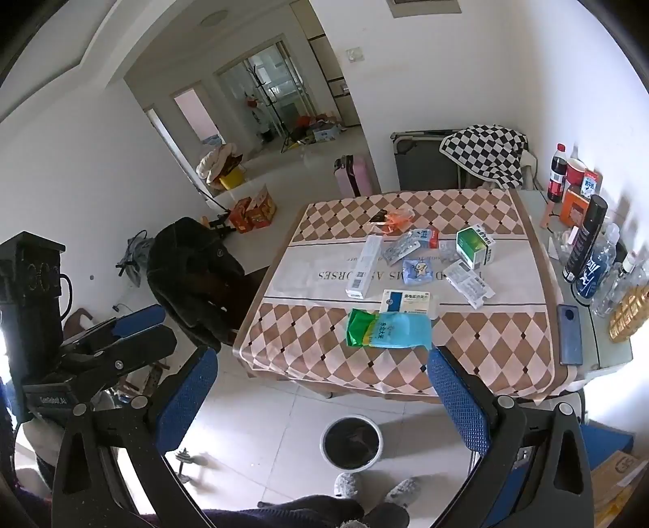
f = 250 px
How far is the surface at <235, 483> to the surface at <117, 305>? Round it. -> The distance of the surface at <235, 483> from the surface at <117, 305> is about 1.8 metres.
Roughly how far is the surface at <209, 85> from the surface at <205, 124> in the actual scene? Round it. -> In the real scene, the surface at <209, 85> and the surface at <205, 124> are separated by 0.9 metres, point to point.
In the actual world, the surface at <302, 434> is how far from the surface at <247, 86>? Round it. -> The distance of the surface at <302, 434> from the surface at <247, 86> is about 5.3 metres.
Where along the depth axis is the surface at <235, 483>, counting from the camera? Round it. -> The depth of the surface at <235, 483> is 1.0 metres.
